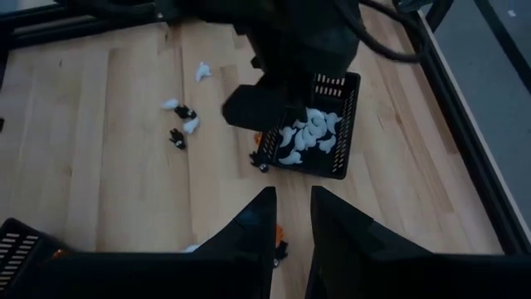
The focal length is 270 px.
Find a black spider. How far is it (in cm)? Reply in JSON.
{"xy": [177, 137], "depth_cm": 41.5}
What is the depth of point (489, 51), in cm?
147.5
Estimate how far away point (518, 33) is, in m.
1.501
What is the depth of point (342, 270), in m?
0.077
